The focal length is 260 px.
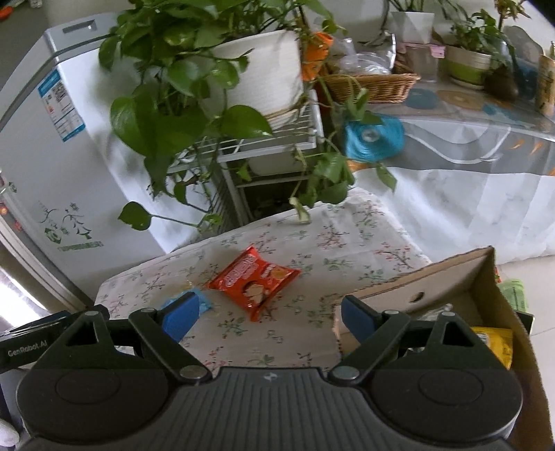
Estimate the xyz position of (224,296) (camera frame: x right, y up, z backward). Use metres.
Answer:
(-0.064, -0.085, -0.357)

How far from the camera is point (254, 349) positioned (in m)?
0.287

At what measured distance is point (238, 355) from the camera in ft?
0.938

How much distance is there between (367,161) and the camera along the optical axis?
40.6 centimetres

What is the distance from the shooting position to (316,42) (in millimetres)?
327

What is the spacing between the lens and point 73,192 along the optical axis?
0.355 meters

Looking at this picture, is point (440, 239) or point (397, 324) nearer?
point (397, 324)

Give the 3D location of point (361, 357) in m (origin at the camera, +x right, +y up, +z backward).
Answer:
(0.025, -0.033, -0.062)

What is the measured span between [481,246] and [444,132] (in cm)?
34.7

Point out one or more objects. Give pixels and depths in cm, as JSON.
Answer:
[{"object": "table", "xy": [347, 249], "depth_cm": 36.5}, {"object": "red packet", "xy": [255, 282], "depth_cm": 32.9}]

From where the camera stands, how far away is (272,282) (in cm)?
32.5

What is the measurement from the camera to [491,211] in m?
0.409

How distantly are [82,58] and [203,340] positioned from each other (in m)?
0.440

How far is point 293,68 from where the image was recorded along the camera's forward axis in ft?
1.034

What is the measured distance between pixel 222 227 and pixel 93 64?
1.650 ft

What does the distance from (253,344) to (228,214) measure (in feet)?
1.554

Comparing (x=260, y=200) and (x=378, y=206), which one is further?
(x=260, y=200)
